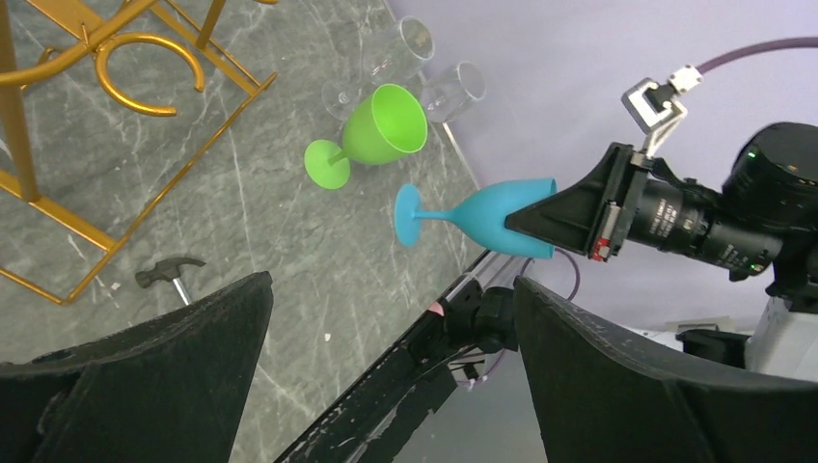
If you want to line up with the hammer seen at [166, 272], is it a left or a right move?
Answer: Easy: left.
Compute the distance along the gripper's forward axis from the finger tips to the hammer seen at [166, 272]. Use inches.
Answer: The hammer seen at [166, 272]: 6.1 inches.
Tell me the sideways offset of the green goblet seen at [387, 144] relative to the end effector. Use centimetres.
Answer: Approximately 2.0 centimetres to the left.
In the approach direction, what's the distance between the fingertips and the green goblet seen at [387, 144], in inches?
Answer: The green goblet seen at [387, 144]: 11.4 inches.
